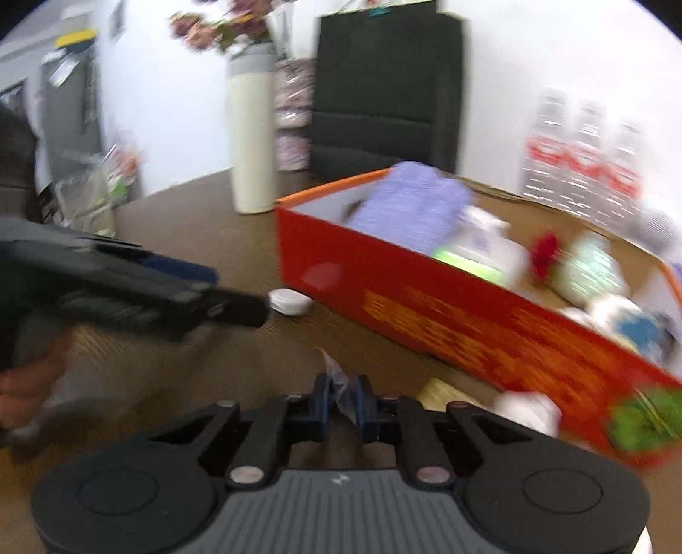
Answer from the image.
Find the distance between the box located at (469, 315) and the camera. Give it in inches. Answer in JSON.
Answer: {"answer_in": 6.2}
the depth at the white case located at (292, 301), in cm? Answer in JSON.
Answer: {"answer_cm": 22.3}
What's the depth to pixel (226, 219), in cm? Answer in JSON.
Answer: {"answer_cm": 38.3}
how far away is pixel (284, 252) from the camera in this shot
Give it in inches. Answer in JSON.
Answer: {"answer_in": 9.3}
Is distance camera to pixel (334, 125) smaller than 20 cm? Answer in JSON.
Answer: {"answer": false}
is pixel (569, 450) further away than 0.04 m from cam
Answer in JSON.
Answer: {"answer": true}
